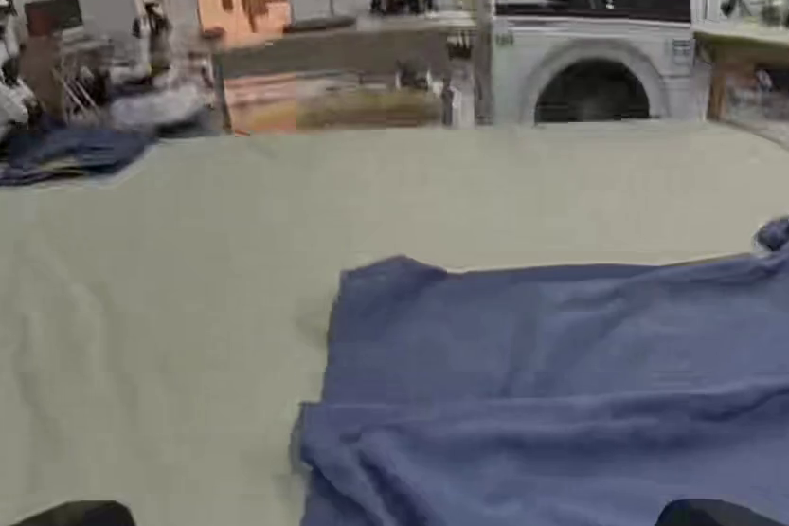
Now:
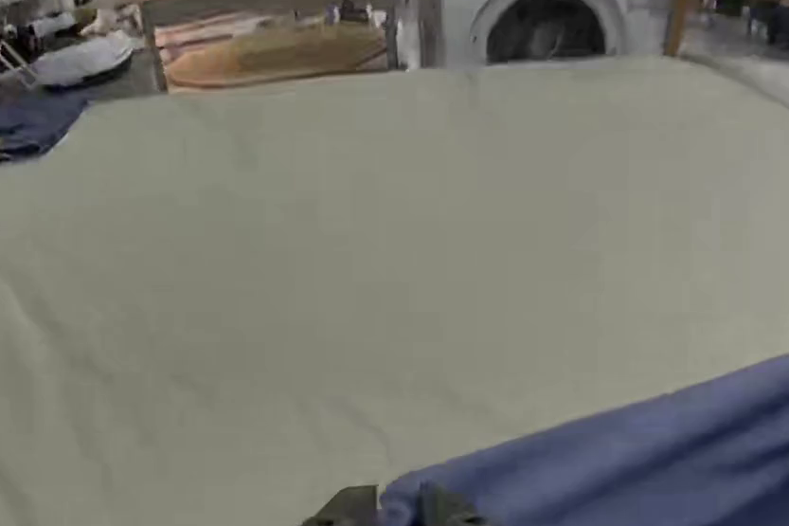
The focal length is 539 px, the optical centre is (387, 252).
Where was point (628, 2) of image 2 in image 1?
[670, 71]
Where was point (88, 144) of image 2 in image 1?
[156, 169]
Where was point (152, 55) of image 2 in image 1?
[221, 112]
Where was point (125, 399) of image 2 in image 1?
[162, 363]
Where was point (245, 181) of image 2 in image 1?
[294, 206]
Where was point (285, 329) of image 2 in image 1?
[313, 319]
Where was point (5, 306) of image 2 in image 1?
[64, 287]
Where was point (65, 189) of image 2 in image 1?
[130, 203]
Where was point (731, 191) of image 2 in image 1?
[747, 231]
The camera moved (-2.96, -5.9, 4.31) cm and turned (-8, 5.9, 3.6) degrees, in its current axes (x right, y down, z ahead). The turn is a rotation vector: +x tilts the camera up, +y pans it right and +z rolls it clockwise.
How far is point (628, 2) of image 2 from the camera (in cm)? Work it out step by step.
In image 1: (670, 71)
Lens distortion: too large to triangulate
Depth by eye ~ 127.7 cm
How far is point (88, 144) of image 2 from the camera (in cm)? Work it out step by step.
In image 1: (156, 169)
Lens distortion: too large to triangulate
Depth by eye ~ 75.6 cm
